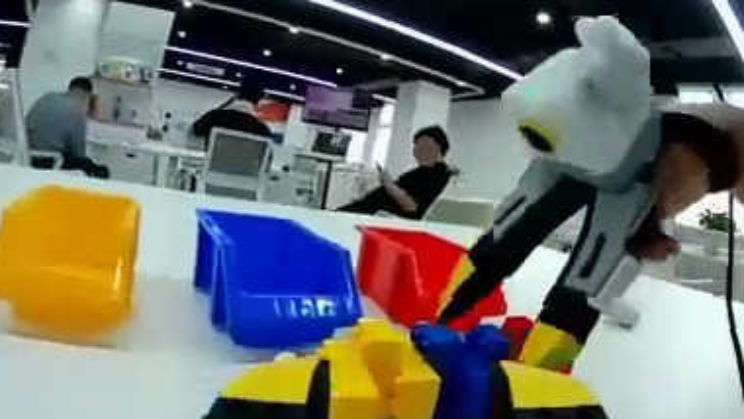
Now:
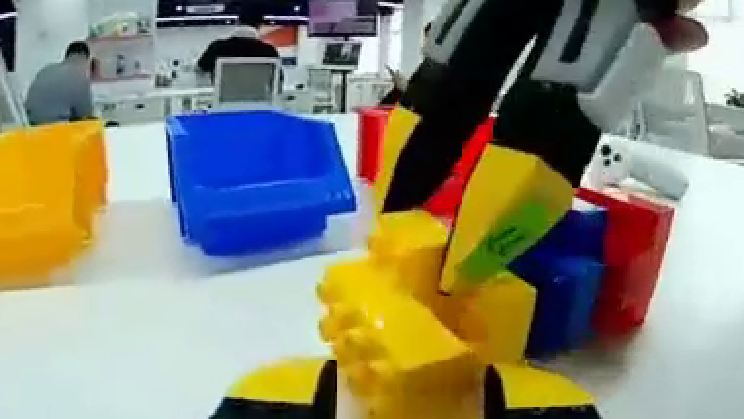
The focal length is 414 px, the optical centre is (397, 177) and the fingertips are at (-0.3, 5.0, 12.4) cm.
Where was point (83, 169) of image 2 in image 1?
[127, 245]
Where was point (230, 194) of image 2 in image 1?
[262, 300]
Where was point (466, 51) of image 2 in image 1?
[509, 237]
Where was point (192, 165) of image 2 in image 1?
[234, 269]
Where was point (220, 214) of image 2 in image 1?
[252, 315]
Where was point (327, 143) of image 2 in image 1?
[343, 266]
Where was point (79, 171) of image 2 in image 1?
[124, 247]
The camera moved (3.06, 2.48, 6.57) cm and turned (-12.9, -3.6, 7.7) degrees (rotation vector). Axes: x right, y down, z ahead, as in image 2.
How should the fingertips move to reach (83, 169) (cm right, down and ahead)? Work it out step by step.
Same point in image 1: (127, 245)
Lens distortion: too large to triangulate
Estimated depth ≈ 23.3 cm
Right of the camera ≈ -22.4 cm
Down from the camera ≈ -0.6 cm
From the fingertips = (right, down, depth) - fingertips = (-22.4, -0.6, 23.3) - (-0.3, 5.0, 12.4) = (-22.1, -5.6, 10.9) cm
Between the fingers? no
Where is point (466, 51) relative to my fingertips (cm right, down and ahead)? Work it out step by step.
Same point in image 1: (509, 237)
Lens distortion: too large to triangulate
Estimated depth ≈ 14.7 cm
Right of the camera ≈ 2.6 cm
Down from the camera ≈ -4.7 cm
From the fingertips = (right, down, depth) - fingertips = (2.6, -4.7, 14.7) - (-0.3, 5.0, 12.4) = (2.9, -9.7, 2.3) cm
Between the fingers? no
